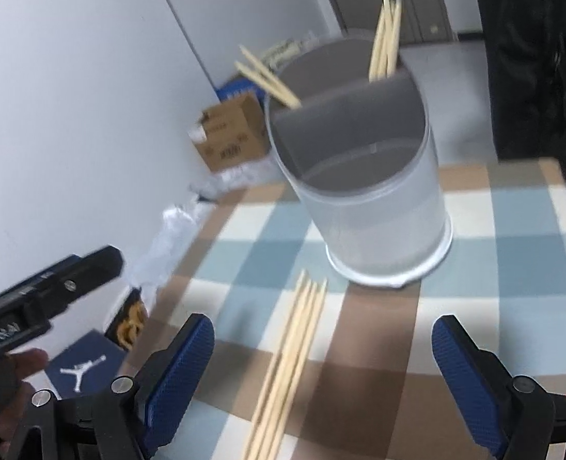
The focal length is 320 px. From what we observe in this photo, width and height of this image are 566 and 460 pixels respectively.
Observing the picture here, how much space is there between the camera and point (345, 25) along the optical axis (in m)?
2.151

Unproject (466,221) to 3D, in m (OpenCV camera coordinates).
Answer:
(0.165, -0.008, 0.255)

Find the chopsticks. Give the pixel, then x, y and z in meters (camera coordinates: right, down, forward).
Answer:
(285,384), at (-0.001, 0.118, 0.224)

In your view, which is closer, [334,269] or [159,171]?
[334,269]

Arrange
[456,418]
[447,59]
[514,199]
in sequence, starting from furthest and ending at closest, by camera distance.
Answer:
[447,59] > [514,199] > [456,418]

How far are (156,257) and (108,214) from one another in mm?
240

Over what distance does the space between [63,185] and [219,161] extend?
0.620 metres

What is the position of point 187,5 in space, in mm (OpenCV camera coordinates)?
(-473, -1007, 1142)

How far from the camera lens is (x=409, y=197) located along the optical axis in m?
0.187

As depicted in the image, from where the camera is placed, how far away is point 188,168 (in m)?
1.266

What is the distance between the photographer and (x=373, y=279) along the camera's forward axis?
0.241m

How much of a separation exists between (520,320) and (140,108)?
125.0cm

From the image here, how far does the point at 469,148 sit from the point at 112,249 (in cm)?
111.6

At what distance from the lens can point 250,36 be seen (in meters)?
1.499

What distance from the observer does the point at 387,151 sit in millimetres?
193

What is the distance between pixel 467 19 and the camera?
161.7 cm

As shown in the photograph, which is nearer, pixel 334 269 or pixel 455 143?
pixel 334 269

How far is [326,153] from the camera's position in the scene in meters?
0.238
